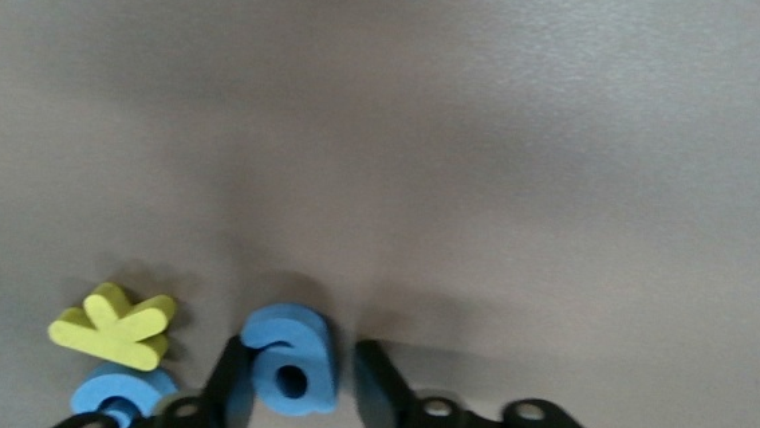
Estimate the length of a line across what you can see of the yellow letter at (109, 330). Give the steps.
True size ~ 2.1 cm
Endpoints: (103, 358), (119, 288)
Apparent size = sqrt((119 - 103)**2 + (358 - 288)**2) = 72 px
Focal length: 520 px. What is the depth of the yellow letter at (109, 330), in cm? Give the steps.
Depth = focal length * true size / apparent size = 520 * 2.1 / 72 = 15.2 cm
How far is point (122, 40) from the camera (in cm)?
13.2
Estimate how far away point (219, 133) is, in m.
0.137
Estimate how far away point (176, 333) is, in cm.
15.6
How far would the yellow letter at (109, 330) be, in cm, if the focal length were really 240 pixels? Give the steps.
Depth = focal length * true size / apparent size = 240 * 2.1 / 72 = 7.0 cm
